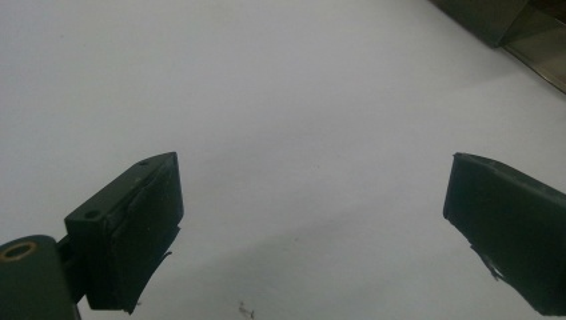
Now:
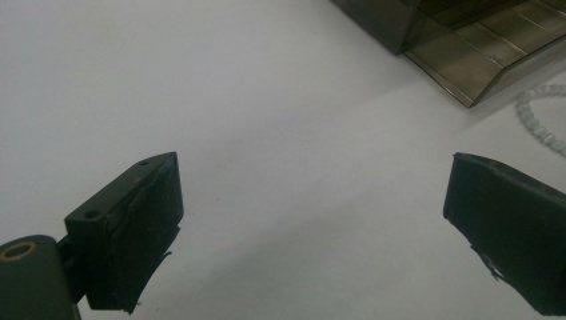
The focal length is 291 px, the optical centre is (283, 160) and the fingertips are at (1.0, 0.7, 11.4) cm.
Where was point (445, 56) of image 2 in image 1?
[551, 49]
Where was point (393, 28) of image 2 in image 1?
[495, 22]
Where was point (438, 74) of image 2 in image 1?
[540, 66]
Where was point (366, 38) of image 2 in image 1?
[461, 31]
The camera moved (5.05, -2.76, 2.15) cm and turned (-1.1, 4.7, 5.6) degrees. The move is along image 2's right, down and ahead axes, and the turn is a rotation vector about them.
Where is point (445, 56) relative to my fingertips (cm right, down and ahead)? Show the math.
In image 1: (551, 49)
Lens distortion: small
Without the rotation = (551, 49) rotated by (1.1, -4.7, -5.6) degrees = (501, 27)
Shift in x = 501 - 445 = 56 px
Pixels from centre = 501 - 283 = 218 px
Depth = (focal length * move right - pixels from centre * move ahead) / shift = (291 * 5.05 - 218 * 2.15) / 56 = (1469.55 - 468.7) / 56 = 1000.85 / 56 = 17.9 cm
Right of the camera = (x - centre x) * depth / focal length = (445 - 283) * 17.9 / 291 = 10.0 cm
Down from the camera = (y - centre y) * depth / focal length = (56 - 160) * 17.9 / 291 = -6.4 cm
Offset = (right, down, depth) - fingertips = (10.0, -6.4, 17.9) - (1.0, 0.7, 11.4) = (9.0, -7.1, 6.5) cm
Between the fingers? no
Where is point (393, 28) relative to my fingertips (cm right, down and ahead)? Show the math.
In image 1: (495, 22)
Lens distortion: small
Without the rotation = (495, 22) rotated by (1.1, -4.7, -5.6) degrees = (449, 4)
Shift in x = 449 - 393 = 56 px
Pixels from centre = 449 - 283 = 166 px
Depth = (focal length * move right - pixels from centre * move ahead) / shift = (291 * 5.05 - 166 * 2.15) / 56 = (1469.55 - 356.9) / 56 = 1112.65 / 56 = 19.9 cm
Right of the camera = (x - centre x) * depth / focal length = (393 - 283) * 19.9 / 291 = 7.5 cm
Down from the camera = (y - centre y) * depth / focal length = (28 - 160) * 19.9 / 291 = -9.0 cm
Offset = (right, down, depth) - fingertips = (7.5, -9.0, 19.9) - (1.0, 0.7, 11.4) = (6.5, -9.7, 8.5) cm
Between the fingers? no
